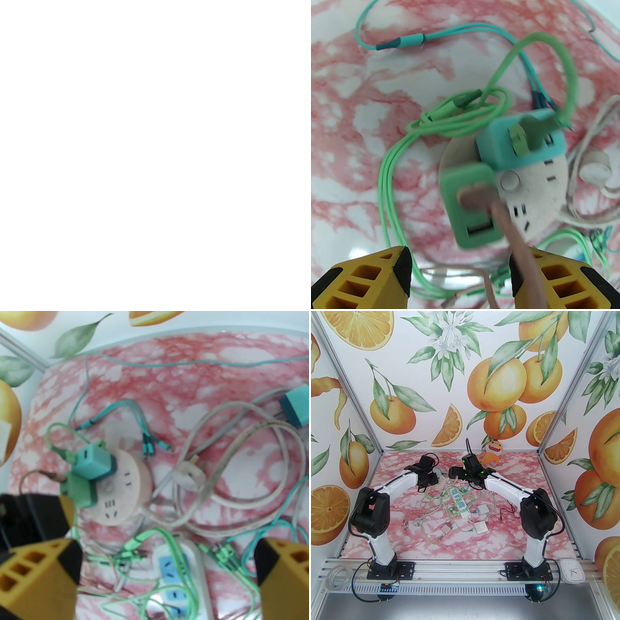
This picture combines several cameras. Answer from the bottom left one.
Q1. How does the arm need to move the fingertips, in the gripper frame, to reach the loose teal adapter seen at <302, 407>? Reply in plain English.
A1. The fingertips need to go 14.7 centimetres right, 5.1 centimetres up and 12.7 centimetres forward.

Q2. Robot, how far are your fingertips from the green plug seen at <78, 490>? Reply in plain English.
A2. About 17.2 centimetres.

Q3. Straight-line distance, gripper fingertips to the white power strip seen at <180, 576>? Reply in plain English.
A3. About 11.0 centimetres.

